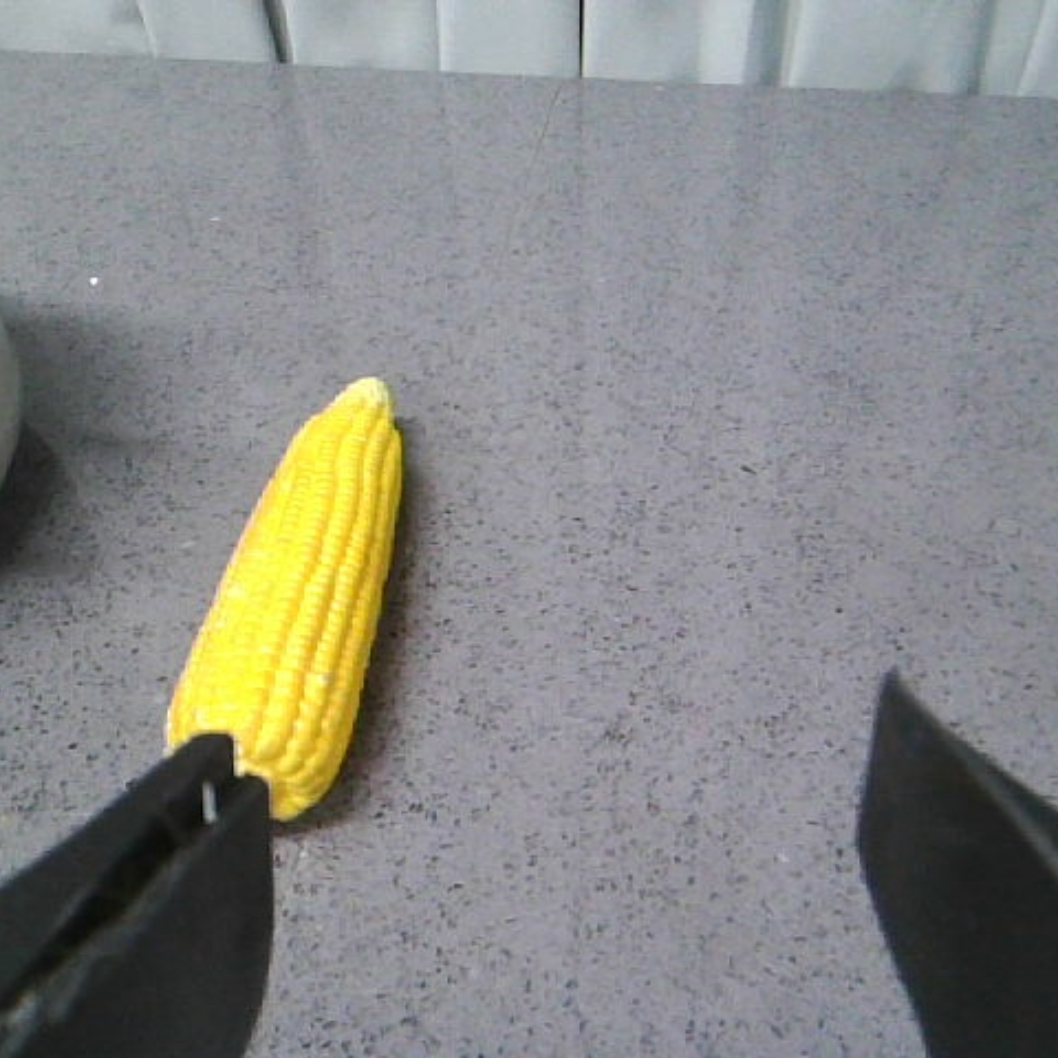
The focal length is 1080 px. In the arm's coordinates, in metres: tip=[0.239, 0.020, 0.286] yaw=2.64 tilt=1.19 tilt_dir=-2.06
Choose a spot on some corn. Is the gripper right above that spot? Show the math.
Corn: pixel (272, 677)
Spot straight below the gripper: below the image
Offset right in the image ≈ -0.082 m
Offset up in the image ≈ 0.123 m
Image right, in the arm's axes = (cos(yaw), sin(yaw)) = (cos(2.64), sin(2.64)) = (-0.877, 0.481)
Image up, in the arm's axes = (-sin(yaw), cos(yaw)) = (-0.481, -0.877)
Move = offset right × image right + offset up × image up = -0.082 × (-0.877, 0.481) + 0.123 × (-0.481, -0.877) = (0.013, -0.147) m
New position = tip + move = (0.239, 0.020) + (0.013, -0.147) = (0.252, -0.127) m
Distance to move = √(0.013² + (-0.147)²) = 0.148 m
Lined up (within 0.02 m)? 0.148 ≥ 0.02, so no
